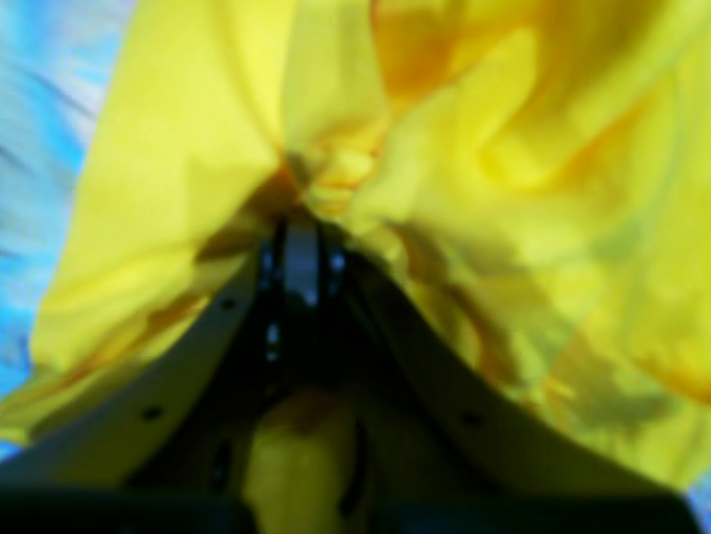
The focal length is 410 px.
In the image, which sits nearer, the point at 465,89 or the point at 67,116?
the point at 67,116

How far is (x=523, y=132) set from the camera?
0.12 m

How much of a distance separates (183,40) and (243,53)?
0.01 metres

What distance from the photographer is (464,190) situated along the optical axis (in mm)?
116

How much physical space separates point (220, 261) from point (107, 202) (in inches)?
1.27

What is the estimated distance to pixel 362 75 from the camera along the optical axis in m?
0.10

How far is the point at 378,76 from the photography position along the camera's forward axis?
0.348ft

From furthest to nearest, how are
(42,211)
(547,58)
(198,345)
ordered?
(547,58), (42,211), (198,345)

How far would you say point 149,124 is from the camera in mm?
98

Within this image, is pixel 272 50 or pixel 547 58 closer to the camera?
pixel 272 50

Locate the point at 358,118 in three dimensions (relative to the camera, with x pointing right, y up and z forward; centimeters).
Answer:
(0.1, 3.9, 10.8)

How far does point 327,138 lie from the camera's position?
0.350 ft

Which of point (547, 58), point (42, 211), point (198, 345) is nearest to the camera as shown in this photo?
point (198, 345)

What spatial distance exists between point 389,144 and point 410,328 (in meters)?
0.05

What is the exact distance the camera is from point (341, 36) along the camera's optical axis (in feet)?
0.34

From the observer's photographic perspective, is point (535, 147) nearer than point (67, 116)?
No

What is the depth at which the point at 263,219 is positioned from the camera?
0.11m

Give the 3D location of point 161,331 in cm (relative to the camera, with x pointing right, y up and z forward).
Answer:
(-5.2, -1.8, 10.4)

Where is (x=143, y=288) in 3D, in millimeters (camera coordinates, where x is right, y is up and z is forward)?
(-56, -6, 101)

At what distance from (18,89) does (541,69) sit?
5.29 inches

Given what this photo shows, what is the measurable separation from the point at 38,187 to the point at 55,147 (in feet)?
0.04

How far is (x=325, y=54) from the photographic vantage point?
0.10 m

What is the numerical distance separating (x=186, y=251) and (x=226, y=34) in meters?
0.06
